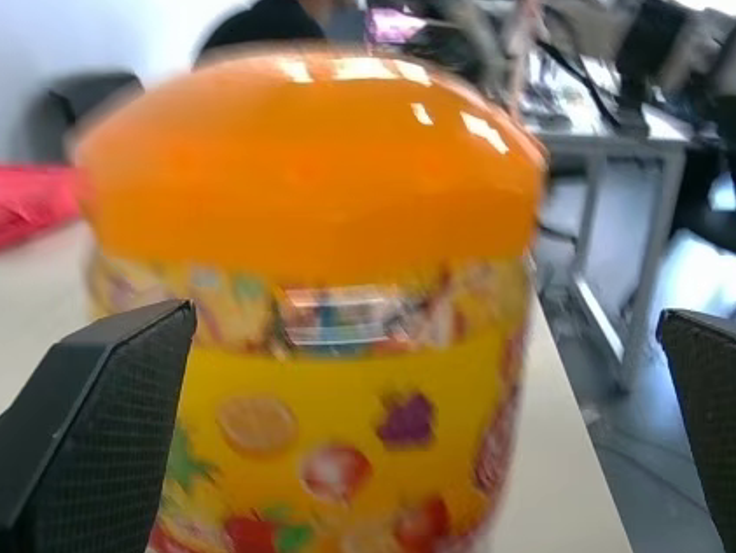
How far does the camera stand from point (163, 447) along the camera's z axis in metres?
0.09

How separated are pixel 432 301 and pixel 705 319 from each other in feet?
0.22

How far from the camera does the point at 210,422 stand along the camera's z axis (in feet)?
0.53

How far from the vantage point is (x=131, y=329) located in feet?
0.27

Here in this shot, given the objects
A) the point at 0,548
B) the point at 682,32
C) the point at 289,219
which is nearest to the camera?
the point at 0,548

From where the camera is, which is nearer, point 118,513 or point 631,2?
point 118,513

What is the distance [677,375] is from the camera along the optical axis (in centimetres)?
9.9

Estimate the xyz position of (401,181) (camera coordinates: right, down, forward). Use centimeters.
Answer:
(0.7, -2.0, 14.3)

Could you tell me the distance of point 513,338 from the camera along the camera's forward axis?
0.17m

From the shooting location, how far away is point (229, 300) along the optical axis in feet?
0.49

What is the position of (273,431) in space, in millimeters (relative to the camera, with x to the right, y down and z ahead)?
(-22, 36, 159)

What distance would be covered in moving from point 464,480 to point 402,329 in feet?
0.16

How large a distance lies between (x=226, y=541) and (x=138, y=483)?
0.11m

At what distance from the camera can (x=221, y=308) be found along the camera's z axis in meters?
0.15

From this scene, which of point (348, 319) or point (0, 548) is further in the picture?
point (348, 319)

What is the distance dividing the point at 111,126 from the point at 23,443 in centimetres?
12.8

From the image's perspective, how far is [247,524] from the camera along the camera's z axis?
0.561 ft

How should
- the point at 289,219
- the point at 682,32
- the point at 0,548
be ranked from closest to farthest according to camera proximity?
the point at 0,548, the point at 289,219, the point at 682,32

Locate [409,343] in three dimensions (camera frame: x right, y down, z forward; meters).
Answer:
(0.009, 0.015, 0.153)

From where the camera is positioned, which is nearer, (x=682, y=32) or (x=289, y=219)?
(x=289, y=219)

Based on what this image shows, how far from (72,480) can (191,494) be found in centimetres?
11.7

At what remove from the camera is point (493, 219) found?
152 millimetres

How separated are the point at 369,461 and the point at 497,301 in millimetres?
48
